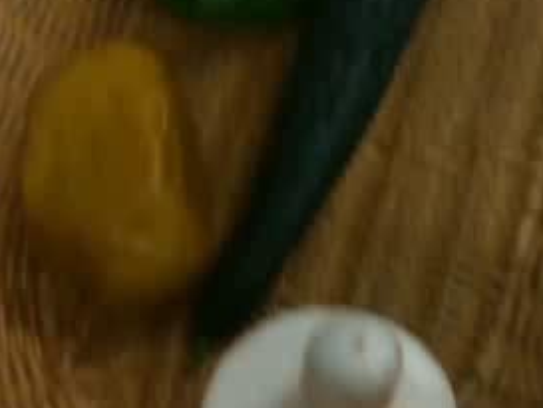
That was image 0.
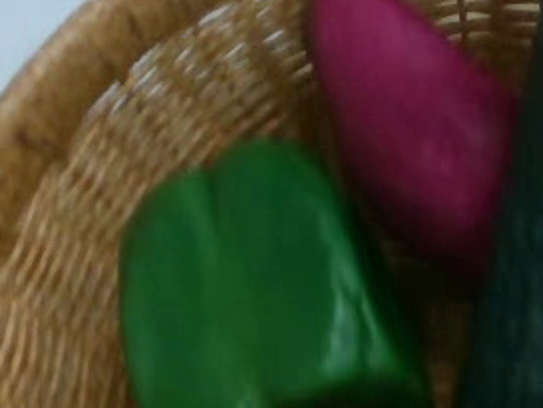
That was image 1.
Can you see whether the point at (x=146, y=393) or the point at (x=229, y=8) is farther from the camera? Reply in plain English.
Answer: Between the point at (x=229, y=8) and the point at (x=146, y=393), the one that lies farther from the camera is the point at (x=229, y=8).
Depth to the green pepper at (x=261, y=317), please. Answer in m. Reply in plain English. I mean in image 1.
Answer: Measured from the camera, the green pepper at (x=261, y=317) is 0.273 m away.
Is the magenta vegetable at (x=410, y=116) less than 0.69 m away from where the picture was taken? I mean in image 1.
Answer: Yes.
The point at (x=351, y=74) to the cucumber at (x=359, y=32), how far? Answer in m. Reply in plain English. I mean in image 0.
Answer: As the crow flies, the point at (x=351, y=74) to the cucumber at (x=359, y=32) is 0.014 m.
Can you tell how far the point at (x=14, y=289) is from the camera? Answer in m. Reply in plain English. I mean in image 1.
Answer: The point at (x=14, y=289) appears at a camera distance of 0.307 m.
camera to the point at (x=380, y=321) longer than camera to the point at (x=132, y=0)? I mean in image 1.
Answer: No.
